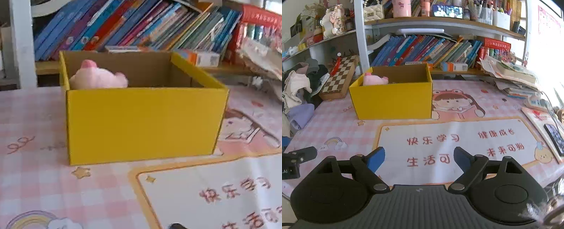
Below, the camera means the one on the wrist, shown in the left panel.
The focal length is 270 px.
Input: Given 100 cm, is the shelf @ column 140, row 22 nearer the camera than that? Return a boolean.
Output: true
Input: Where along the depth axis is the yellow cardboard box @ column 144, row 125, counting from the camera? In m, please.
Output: Depth: 0.385 m.
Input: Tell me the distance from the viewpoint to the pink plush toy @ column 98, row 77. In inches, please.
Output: Depth: 15.2 in.
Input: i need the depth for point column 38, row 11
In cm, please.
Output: I'd say 60.0 cm.
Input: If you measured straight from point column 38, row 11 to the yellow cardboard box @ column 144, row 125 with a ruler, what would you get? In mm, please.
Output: Around 420 mm.
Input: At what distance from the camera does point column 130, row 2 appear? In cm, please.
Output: The camera is 71.3 cm from point column 130, row 2.
